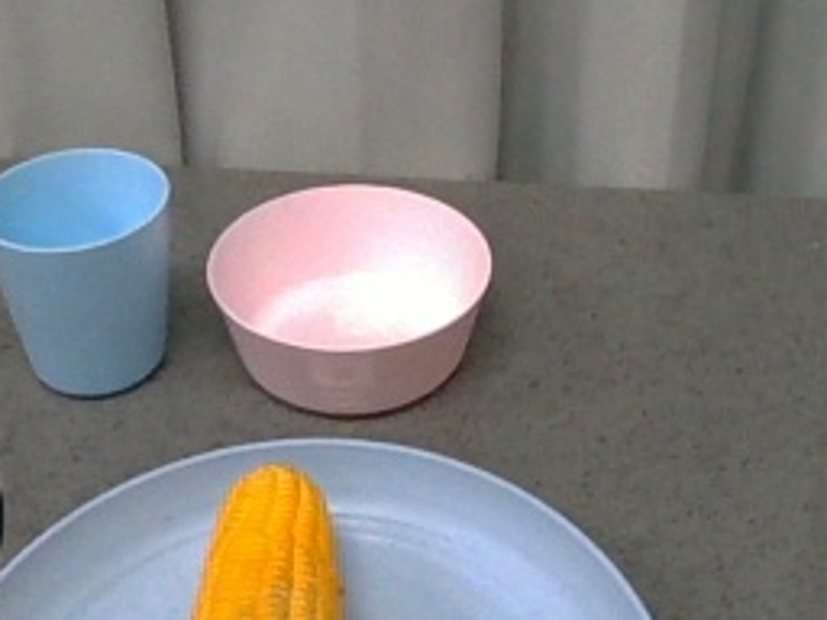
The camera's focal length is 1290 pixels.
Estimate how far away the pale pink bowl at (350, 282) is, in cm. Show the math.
Real span: about 11.1 cm
Edge pixels: (214, 300), (479, 300)
Apparent span = 479 - 214 = 265 px
Depth = focal length * real span / apparent span = 1290 * 11.1 / 265 = 54.0 cm
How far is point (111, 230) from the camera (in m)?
0.555
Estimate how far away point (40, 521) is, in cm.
47.9
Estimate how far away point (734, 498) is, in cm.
48.3
